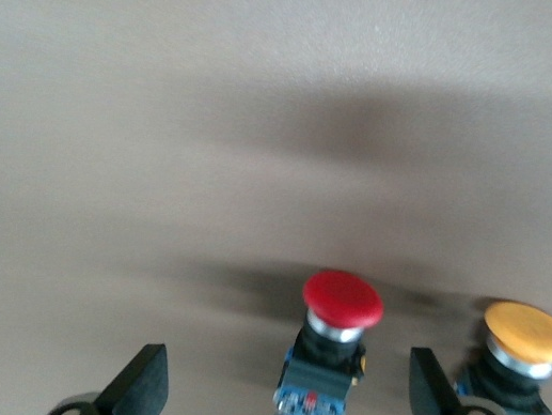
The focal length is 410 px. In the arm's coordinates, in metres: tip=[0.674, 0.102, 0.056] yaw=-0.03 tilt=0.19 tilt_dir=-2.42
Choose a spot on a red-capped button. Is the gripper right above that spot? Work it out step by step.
Red-capped button: at (340, 296)
Where the gripper would land: (305, 319)
Offset right in the image ≈ 0.016 m
Offset up in the image ≈ 0.011 m
Image right, in the arm's axes = (cos(yaw), sin(yaw)) = (cos(-0.03), sin(-0.03)) = (1.000, -0.030)
Image up, in the arm's axes = (-sin(yaw), cos(yaw)) = (0.030, 1.000)
Move = offset right × image right + offset up × image up = 0.016 × (1.000, -0.030) + 0.011 × (0.030, 1.000) = (0.016, 0.011) m
Target = tip + move = (0.674, 0.102) + (0.016, 0.011) = (0.690, 0.113) m
Distance to move = √(0.016² + 0.011²) = 0.019 m
Lined up (within 0.02 m)? 0.019 < 0.02, so yes
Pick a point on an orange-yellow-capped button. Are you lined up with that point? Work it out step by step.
Orange-yellow-capped button: at (526, 333)
Where the gripper would land: (305, 319)
Offset right in the image ≈ 0.099 m
Offset up in the image ≈ -0.003 m
Image right, in the arm's axes = (cos(yaw), sin(yaw)) = (cos(-0.03), sin(-0.03)) = (1.000, -0.030)
Image up, in the arm's axes = (-sin(yaw), cos(yaw)) = (0.030, 1.000)
Move = offset right × image right + offset up × image up = 0.099 × (1.000, -0.030) + (-0.003) × (0.030, 1.000) = (0.099, -0.006) m
Target = tip + move = (0.674, 0.102) + (0.099, -0.006) = (0.773, 0.096) m
Distance to move = √(0.099² + (-0.006)²) = 0.099 m
Lined up (within 0.02 m)? 0.099 ≥ 0.02, so no
